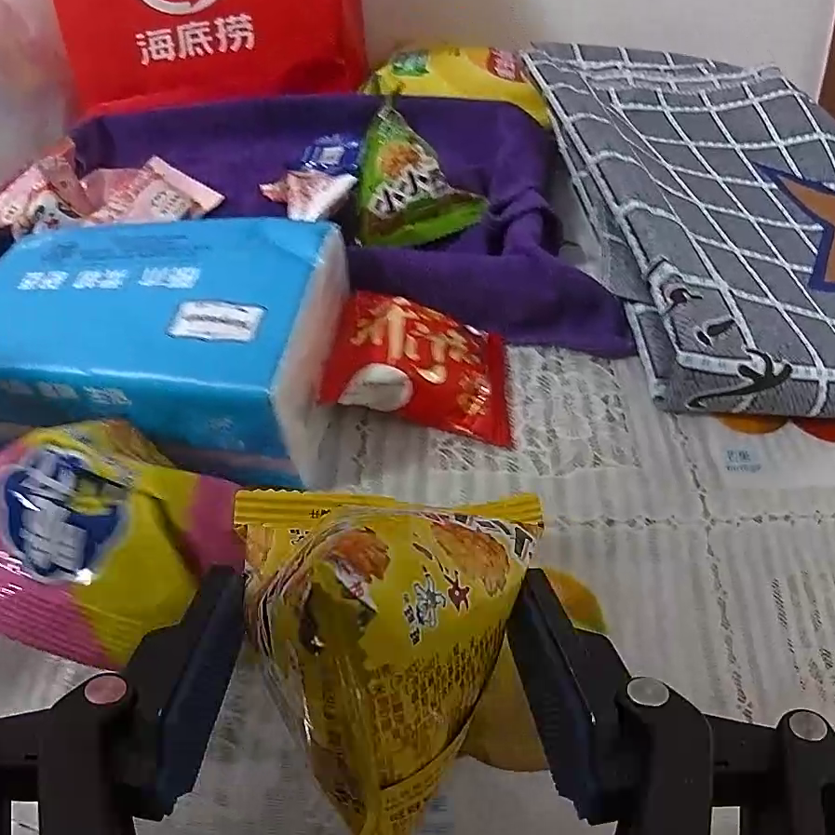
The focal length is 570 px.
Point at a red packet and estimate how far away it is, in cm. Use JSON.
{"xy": [422, 369], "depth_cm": 19.2}
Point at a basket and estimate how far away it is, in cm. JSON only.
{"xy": [459, 285], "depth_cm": 21.6}
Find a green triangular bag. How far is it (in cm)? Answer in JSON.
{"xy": [408, 182], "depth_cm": 25.6}
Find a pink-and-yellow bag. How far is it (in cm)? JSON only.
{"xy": [68, 545], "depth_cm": 11.8}
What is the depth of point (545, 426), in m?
0.21
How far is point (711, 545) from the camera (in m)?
0.17
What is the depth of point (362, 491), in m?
0.19
